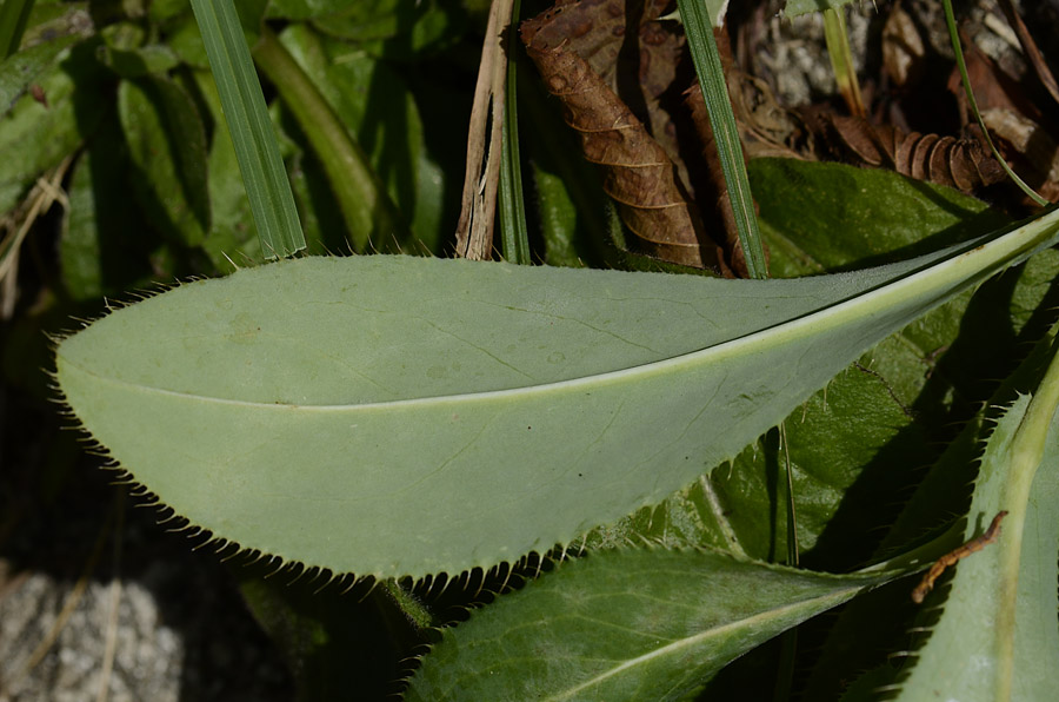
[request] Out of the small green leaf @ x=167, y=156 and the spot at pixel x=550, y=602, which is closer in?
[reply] the spot at pixel x=550, y=602
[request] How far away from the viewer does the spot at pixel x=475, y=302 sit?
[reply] 0.144 metres
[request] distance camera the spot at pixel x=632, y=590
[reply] 0.150 metres
